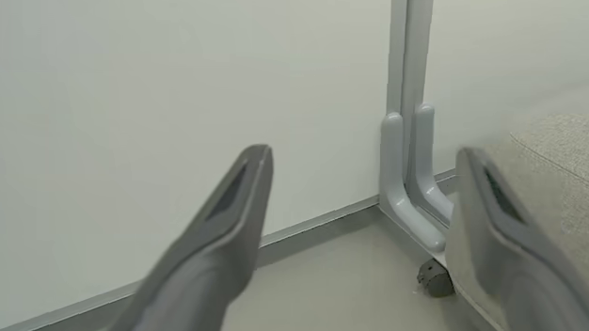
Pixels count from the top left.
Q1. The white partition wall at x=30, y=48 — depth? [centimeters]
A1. 48.2

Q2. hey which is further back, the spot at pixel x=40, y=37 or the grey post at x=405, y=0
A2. grey post at x=405, y=0

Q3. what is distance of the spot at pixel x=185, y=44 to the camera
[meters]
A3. 0.544

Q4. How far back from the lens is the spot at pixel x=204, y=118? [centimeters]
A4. 59.9

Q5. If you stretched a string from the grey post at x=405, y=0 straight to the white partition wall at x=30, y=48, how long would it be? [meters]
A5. 0.475

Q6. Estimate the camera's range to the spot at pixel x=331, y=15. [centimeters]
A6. 60.7

